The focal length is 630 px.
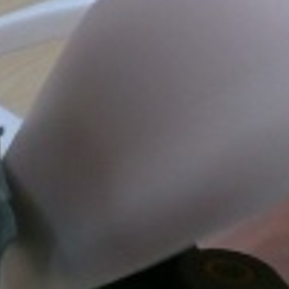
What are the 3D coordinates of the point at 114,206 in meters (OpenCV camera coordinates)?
(-0.004, 0.007, 0.075)

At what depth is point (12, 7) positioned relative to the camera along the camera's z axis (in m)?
0.403

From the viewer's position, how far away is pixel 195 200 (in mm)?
70

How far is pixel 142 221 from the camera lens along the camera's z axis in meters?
0.073

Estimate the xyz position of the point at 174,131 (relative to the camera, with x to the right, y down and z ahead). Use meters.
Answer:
(0.003, -0.001, 0.069)

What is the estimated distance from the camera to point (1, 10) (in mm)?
399

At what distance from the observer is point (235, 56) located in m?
0.065

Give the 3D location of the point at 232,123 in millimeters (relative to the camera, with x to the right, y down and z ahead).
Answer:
(8, -2, 66)

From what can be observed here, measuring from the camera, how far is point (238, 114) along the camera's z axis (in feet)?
0.215

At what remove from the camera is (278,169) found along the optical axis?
66 mm

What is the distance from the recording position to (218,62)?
0.065 m

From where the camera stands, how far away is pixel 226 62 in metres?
0.065
